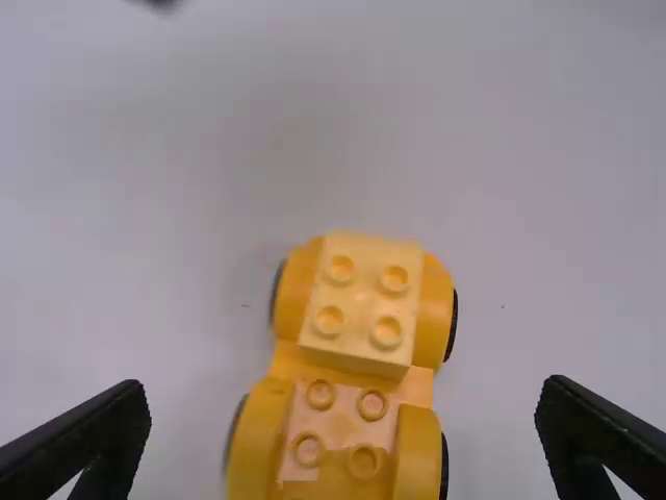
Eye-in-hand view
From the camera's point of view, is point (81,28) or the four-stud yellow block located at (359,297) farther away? point (81,28)
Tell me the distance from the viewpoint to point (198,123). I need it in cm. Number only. 21.0
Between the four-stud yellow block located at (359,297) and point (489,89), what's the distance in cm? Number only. 16.8
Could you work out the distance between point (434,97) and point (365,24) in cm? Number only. 7.6
